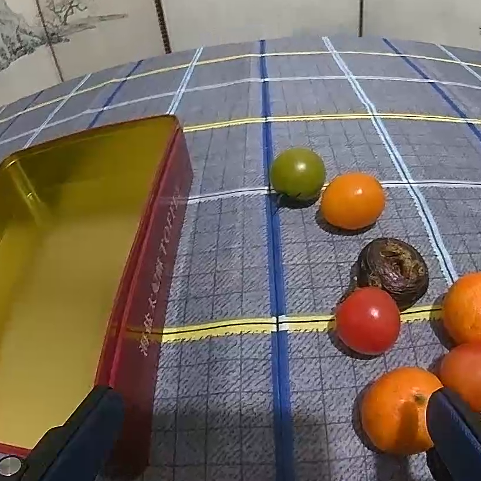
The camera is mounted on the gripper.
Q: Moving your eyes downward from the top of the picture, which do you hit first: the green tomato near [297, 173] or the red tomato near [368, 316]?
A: the green tomato
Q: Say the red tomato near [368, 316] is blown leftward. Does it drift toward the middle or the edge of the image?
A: the middle
